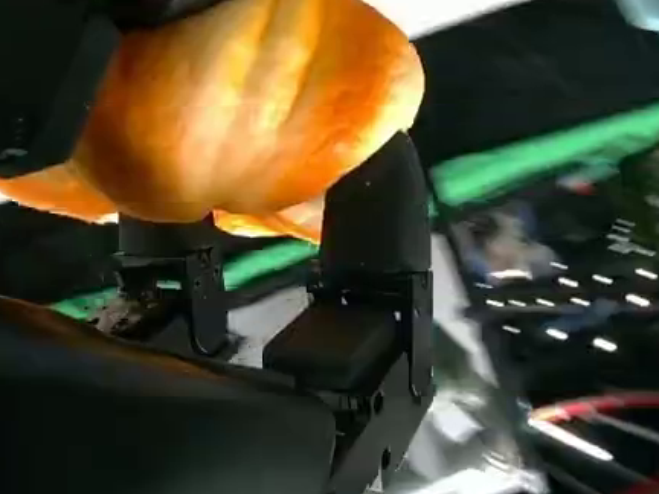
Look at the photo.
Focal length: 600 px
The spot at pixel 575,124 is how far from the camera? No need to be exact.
Roughly 80 centimeters.
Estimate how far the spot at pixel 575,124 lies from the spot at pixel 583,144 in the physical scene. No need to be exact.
Roughly 11 centimeters.
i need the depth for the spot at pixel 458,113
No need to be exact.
Roughly 78 centimeters.
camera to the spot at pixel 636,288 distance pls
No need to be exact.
Roughly 385 centimeters.
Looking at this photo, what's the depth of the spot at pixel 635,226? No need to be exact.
Roughly 382 centimeters.
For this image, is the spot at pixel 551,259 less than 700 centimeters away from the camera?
Yes.
